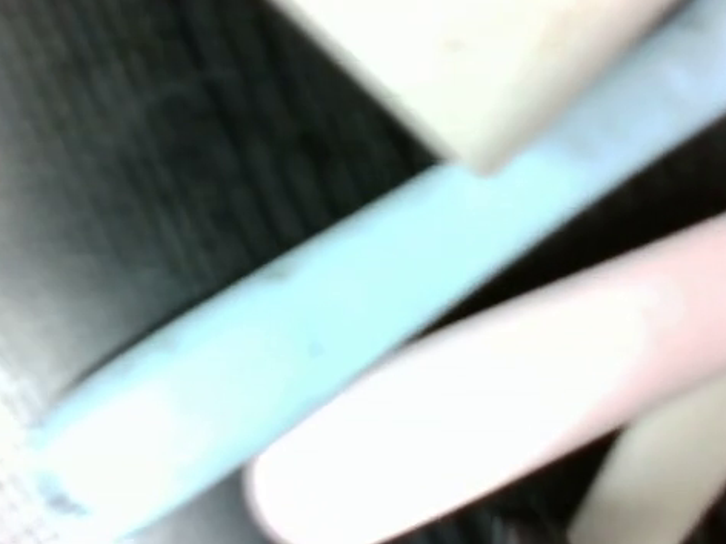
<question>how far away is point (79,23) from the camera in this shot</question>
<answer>13.0 cm.</answer>
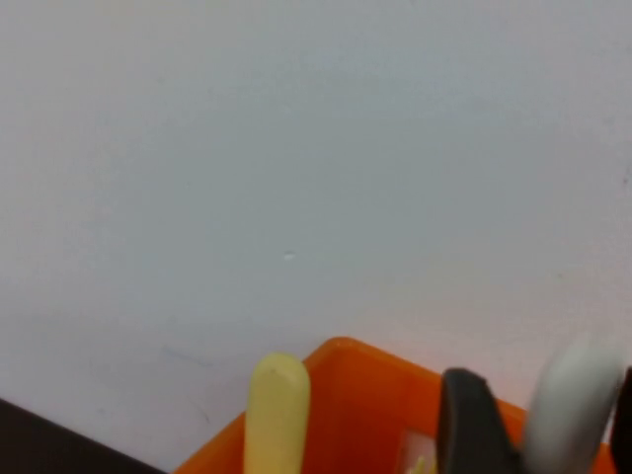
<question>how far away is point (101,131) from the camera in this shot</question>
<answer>34.3 cm.</answer>
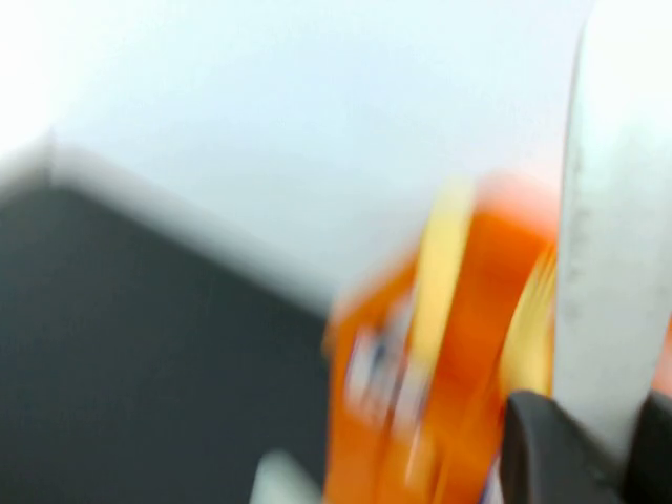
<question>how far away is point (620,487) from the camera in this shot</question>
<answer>11.5 cm.</answer>
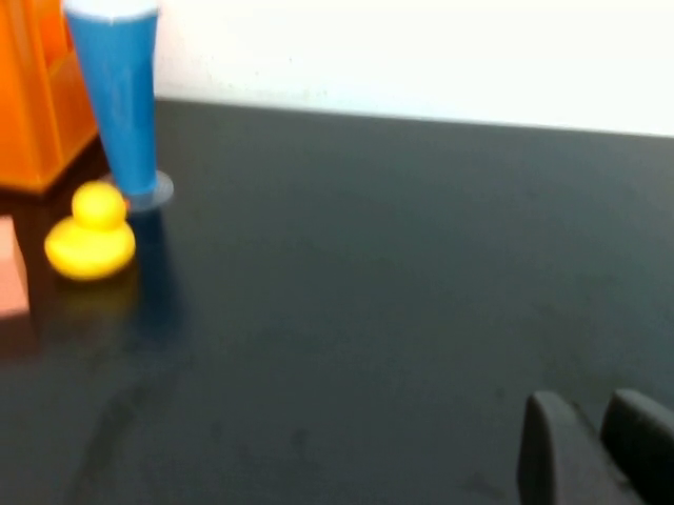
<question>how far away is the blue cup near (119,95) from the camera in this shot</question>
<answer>39.5 cm.</answer>
